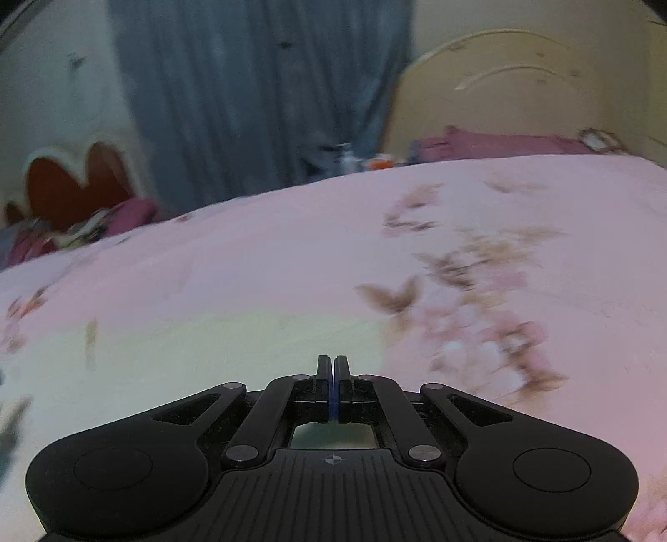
Q: Is the gap between the camera and the blue curtain at (258, 96) smaller than 200 cm? Write 1 for yes and 0 for no.
A: 1
Q: Is the gap between the camera and the surface at (547, 123) smaller than 80 cm? Write 1 for yes and 0 for no.
A: 0
Q: Is the gap between the camera and the cream headboard at (521, 84) smaller than 40 cm? Write 1 for yes and 0 for no.
A: 0
Q: Is the gap between the camera and the surface at (377, 56) smaller than 60 cm? Write 1 for yes and 0 for no.
A: 0
